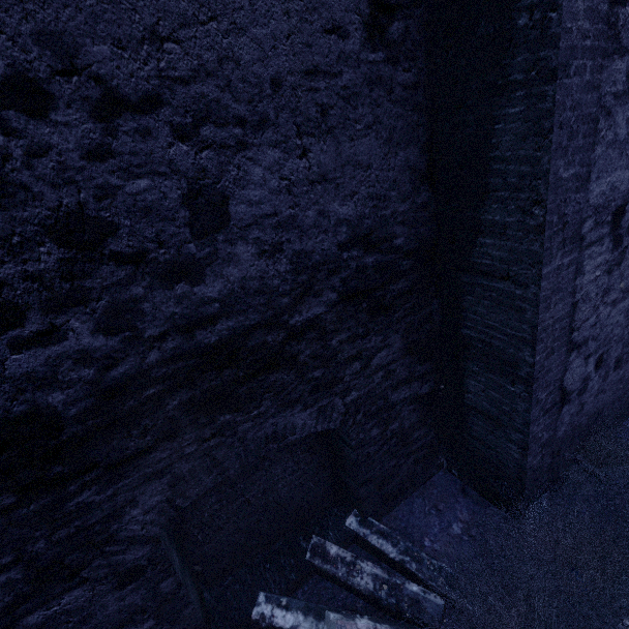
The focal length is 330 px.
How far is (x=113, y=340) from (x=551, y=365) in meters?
2.80

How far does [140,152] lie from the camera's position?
4.72 ft

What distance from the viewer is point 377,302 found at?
2.40 meters

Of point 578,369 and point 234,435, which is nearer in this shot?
point 234,435

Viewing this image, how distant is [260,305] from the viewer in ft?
6.26

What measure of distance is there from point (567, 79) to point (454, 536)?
11.1 feet

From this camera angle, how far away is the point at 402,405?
287 centimetres

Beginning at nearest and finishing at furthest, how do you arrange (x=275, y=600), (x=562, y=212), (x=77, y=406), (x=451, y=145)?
1. (x=77, y=406)
2. (x=562, y=212)
3. (x=451, y=145)
4. (x=275, y=600)

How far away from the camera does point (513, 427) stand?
2.56 m

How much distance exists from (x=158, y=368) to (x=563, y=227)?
247 cm

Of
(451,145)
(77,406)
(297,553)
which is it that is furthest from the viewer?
(297,553)

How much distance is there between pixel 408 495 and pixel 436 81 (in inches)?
139

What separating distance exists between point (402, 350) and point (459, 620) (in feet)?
6.22

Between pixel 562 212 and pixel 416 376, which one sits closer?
pixel 562 212

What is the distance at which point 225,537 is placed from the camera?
267 cm

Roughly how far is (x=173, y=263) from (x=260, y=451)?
1.31m

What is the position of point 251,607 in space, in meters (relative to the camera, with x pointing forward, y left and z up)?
(2.53, 0.48, -2.27)

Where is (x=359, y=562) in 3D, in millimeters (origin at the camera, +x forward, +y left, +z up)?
(2651, -369, -2018)

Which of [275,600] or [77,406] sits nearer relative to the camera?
[77,406]

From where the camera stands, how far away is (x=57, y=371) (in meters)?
1.46

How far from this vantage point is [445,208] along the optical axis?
8.11ft

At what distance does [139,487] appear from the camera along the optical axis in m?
1.78

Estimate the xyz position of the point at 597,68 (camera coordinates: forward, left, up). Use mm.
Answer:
(1801, -1541, 1336)
